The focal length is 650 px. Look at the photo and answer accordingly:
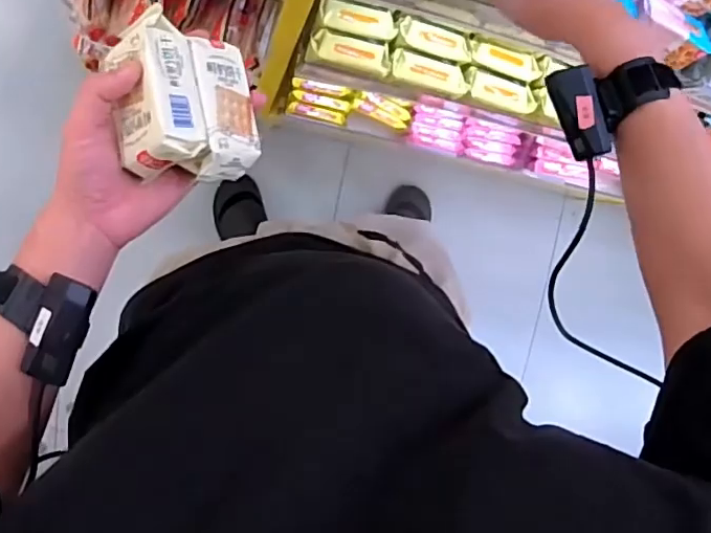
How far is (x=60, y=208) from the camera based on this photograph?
41.7 cm

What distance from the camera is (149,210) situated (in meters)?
0.461

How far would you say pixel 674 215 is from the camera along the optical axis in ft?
1.317

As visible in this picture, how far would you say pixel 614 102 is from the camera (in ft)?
1.452

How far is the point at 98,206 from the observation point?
43.0 centimetres

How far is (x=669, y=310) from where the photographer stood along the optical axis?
1.360 ft

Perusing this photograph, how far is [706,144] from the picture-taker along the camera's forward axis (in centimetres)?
41.3

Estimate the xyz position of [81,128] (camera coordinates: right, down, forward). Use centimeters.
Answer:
(-18.7, -9.2, 40.4)

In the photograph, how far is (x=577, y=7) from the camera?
0.463 meters

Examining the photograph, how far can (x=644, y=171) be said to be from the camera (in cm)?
42.7
